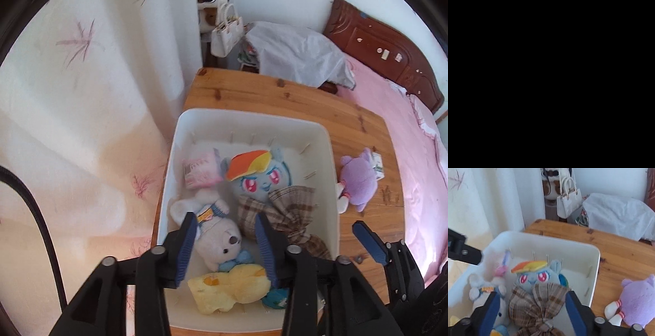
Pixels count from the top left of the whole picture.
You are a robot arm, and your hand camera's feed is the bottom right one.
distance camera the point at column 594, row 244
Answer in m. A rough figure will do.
0.41 m.

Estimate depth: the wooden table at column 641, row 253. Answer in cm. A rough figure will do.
38 cm.

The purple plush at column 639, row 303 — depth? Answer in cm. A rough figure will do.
19 cm.

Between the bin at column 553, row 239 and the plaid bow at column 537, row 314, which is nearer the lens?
The plaid bow.

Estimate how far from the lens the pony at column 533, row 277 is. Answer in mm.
236 mm.

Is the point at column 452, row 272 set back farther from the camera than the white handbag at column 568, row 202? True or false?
False.

